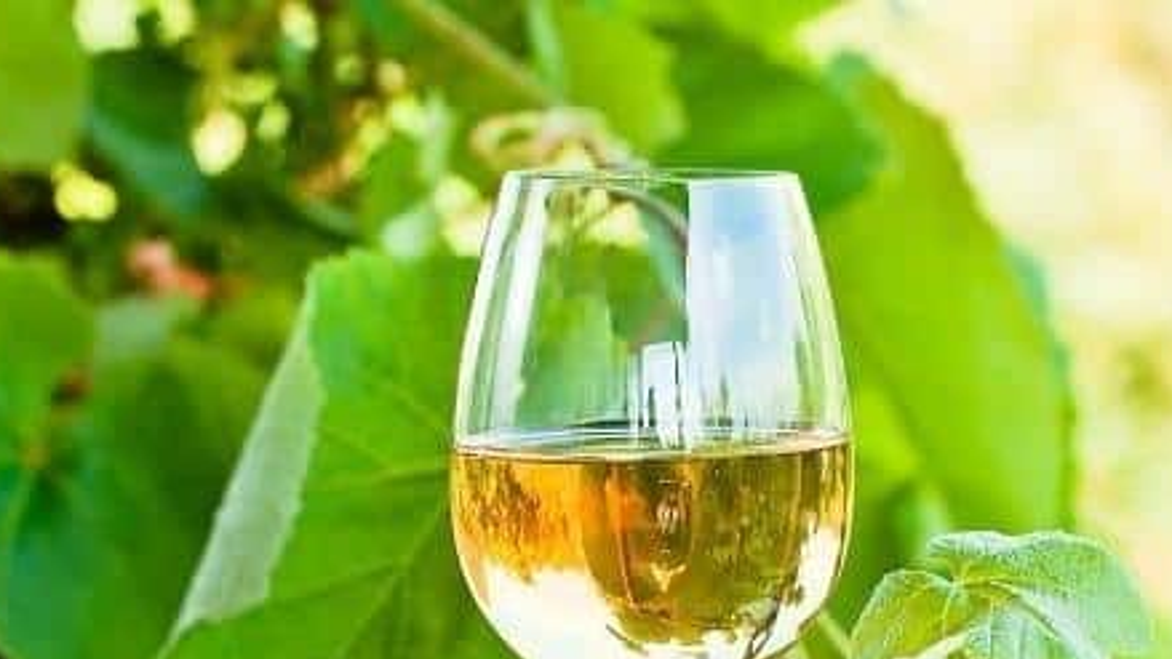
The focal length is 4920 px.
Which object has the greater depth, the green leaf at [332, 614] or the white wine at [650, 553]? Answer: the green leaf
